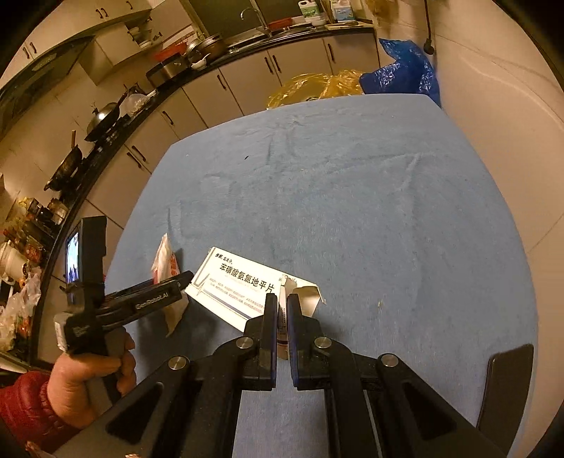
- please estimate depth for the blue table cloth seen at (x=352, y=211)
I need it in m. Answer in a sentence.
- From the lens, the blue table cloth seen at (x=352, y=211) is about 0.246 m away.
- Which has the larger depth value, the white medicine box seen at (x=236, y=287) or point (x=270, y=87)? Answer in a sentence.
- Of the white medicine box seen at (x=236, y=287) and point (x=270, y=87), the more remote from the camera is point (x=270, y=87).
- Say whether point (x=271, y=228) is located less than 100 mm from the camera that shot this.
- No
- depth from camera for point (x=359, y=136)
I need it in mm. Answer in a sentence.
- From the viewpoint of this photo, point (x=359, y=136) is 308 mm away.
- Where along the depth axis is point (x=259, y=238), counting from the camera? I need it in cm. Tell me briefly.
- Point (x=259, y=238) is at a depth of 26.9 cm.
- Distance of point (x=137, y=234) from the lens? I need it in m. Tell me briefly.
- Measured from the camera, point (x=137, y=234) is 0.373 m away.
